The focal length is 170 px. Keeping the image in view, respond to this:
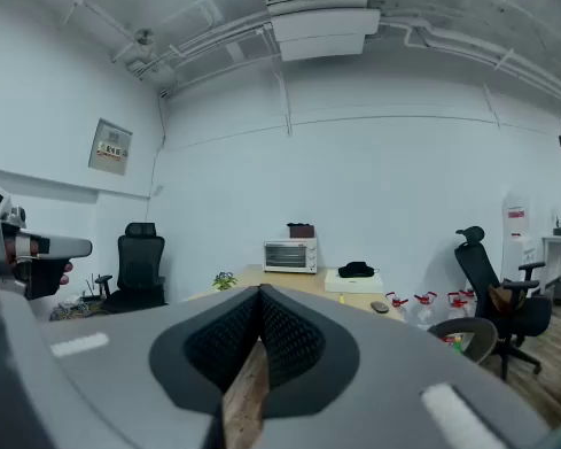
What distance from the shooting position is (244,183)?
1654 millimetres

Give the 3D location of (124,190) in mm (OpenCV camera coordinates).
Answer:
(-1719, -339, 1458)

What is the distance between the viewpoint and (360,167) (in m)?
1.439

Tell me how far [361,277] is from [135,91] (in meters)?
2.968

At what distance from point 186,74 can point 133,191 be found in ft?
5.678

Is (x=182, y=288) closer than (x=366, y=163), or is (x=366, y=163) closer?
(x=366, y=163)

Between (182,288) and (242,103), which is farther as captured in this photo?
(182,288)

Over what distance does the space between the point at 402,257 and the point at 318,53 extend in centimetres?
209.8

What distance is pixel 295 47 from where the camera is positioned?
1.192 metres

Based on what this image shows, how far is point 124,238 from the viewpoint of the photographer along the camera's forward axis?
4.576 ft

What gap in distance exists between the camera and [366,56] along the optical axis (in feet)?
4.492

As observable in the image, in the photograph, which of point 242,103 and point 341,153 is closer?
point 341,153

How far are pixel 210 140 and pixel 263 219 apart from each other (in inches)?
44.03

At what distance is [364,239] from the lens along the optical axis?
1.442 m

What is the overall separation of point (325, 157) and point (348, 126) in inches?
15.48

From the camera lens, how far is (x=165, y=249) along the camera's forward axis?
6.117 feet

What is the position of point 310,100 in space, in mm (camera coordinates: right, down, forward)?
(335, -1259, 1520)

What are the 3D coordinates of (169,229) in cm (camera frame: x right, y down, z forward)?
(-133.1, 8.2, 185.1)

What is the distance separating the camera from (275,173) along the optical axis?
1.592m

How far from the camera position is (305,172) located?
153.7 cm

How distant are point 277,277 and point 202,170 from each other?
1391 millimetres
